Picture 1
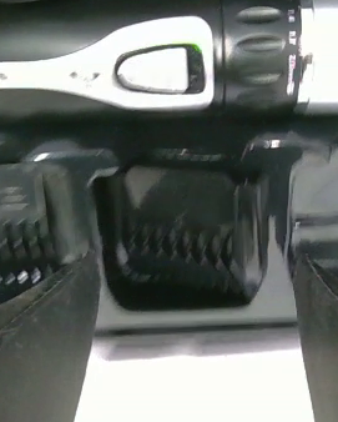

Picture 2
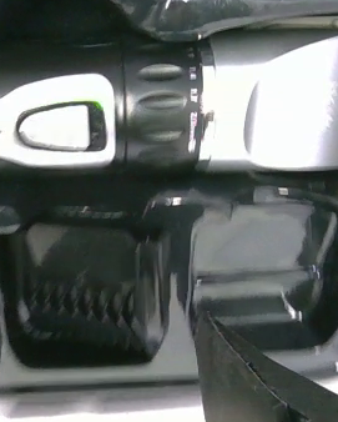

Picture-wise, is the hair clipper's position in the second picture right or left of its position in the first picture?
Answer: left
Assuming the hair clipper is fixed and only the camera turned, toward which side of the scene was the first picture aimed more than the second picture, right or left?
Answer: left
